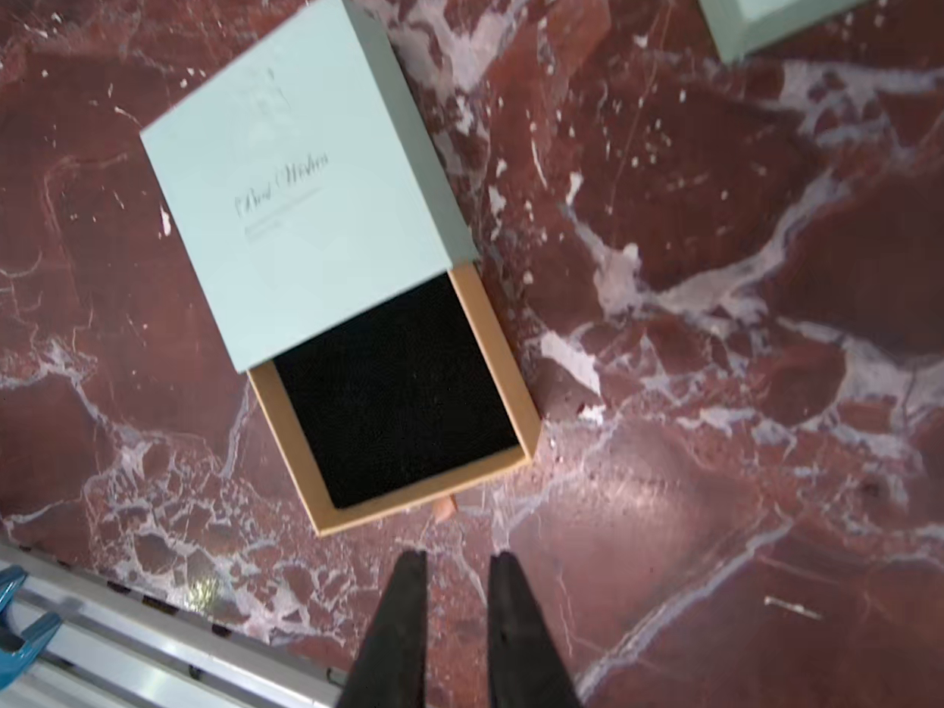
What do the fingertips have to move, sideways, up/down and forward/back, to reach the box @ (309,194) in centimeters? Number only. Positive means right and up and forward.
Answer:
[-5.0, 3.5, 10.4]
